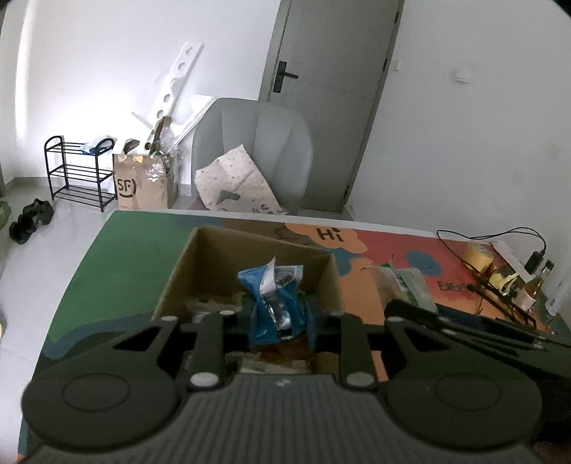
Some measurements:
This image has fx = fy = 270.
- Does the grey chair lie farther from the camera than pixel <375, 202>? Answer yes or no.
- No
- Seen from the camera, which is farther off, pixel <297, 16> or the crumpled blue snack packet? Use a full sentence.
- Depth comparison of pixel <297, 16> and the crumpled blue snack packet: the farther is pixel <297, 16>.
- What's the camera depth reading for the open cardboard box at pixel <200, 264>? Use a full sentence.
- The distance between the camera and the open cardboard box at pixel <200, 264> comes out to 29.9 cm.
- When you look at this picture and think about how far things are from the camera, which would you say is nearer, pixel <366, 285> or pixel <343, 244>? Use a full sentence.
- Between pixel <343, 244> and pixel <366, 285>, the nearer to the camera turns out to be pixel <366, 285>.
